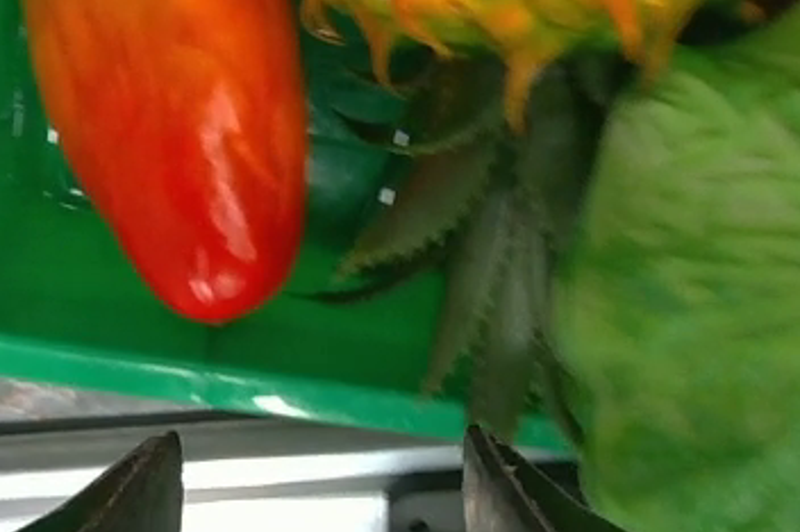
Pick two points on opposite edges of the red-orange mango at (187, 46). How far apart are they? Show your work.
Real size: about 5.0 cm
Edge pixels: (37, 82), (289, 22)
Size in the image = sqrt((289 - 37)^2 + (82 - 22)^2) = 259 px
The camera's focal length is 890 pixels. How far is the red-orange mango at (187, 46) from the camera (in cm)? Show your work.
Depth = focal length * real size / size in the image = 890 * 5.0 / 259 = 17.2 cm
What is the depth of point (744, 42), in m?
0.15
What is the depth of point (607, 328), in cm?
14.5
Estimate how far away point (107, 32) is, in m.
0.16
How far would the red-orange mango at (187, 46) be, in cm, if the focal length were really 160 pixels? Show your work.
Depth = focal length * real size / size in the image = 160 * 5.0 / 259 = 3.1 cm
